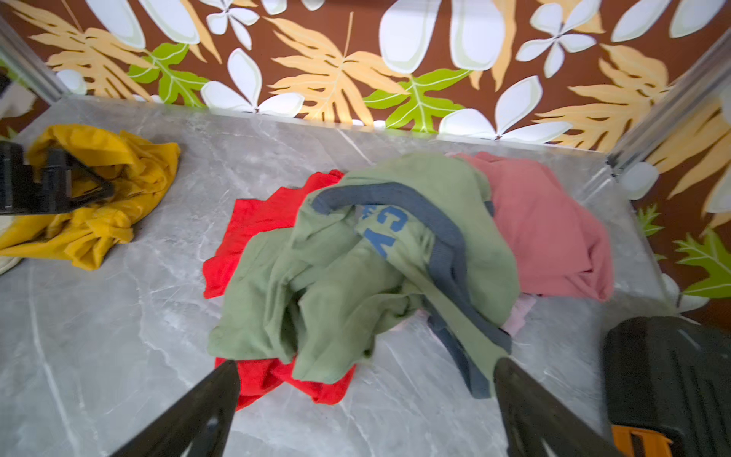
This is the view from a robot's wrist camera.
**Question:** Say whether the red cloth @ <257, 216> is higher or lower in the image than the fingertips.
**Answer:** higher

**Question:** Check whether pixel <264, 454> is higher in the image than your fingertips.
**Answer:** no

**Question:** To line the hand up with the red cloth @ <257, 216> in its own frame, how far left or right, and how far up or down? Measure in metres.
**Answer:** left by 0.147 metres / down by 0.062 metres

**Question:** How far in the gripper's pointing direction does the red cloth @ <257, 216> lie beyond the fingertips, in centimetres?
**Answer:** 26.7 centimetres

